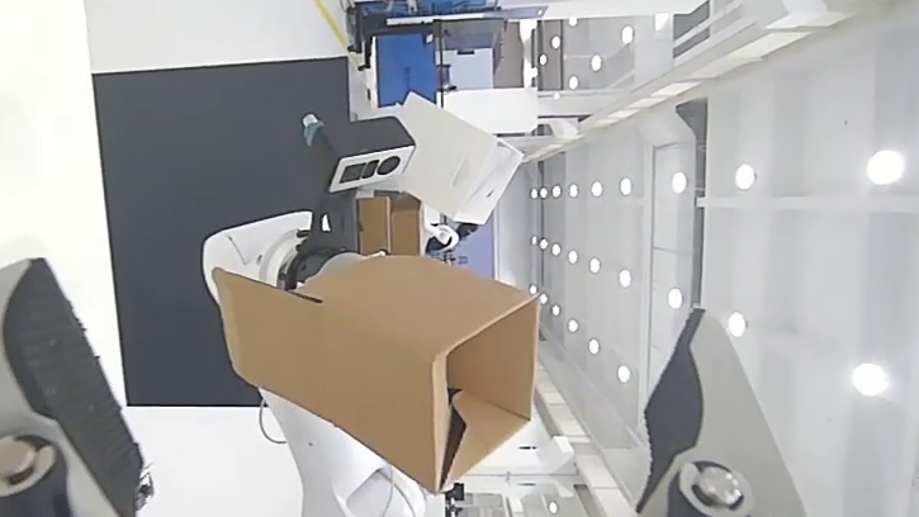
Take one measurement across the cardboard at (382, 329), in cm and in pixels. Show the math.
Actual size ≈ 10.4 cm
Edges: (328, 420), (425, 258)
Size in the image = √((425 − 328)² + (420 − 258)²) = 189 px
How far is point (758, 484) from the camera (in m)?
0.087
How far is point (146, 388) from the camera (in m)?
1.391
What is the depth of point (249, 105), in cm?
123.2
